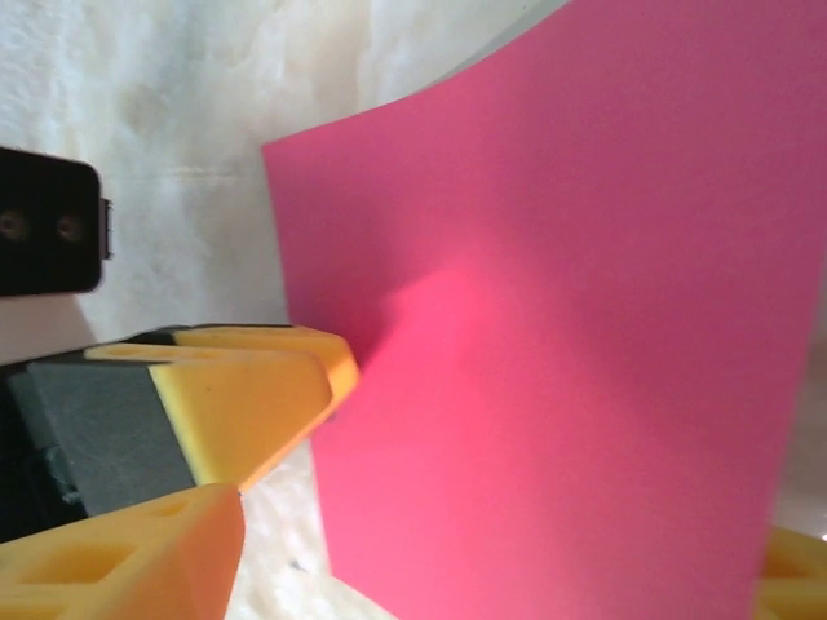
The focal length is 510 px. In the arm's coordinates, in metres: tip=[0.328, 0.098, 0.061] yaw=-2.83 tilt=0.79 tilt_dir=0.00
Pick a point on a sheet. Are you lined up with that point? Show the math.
Sheet: pixel (556, 324)
Going straight down, the gripper lands at: (554, 421)
Gap right in the picture ~ -0.001 m
Gap up in the picture ~ 0.026 m
Picture right, in the arm's axes = (cos(yaw), sin(yaw)) = (cos(-2.83), sin(-2.83)) = (-0.952, -0.307)
Picture up, in the arm's axes = (-sin(yaw), cos(yaw)) = (0.307, -0.952)
Move = gap right * picture right + gap up * picture up = -0.001 * (-0.952, -0.307) + 0.026 * (0.307, -0.952) = (0.009, -0.024) m
New position = tip + move = (0.328, 0.098) + (0.009, -0.024) = (0.337, 0.074) m
Distance to move = sqrt(0.009**2 + (-0.024)**2) = 0.026 m
Lined up (within 0.02 m)? 0.026 >= 0.02, so no
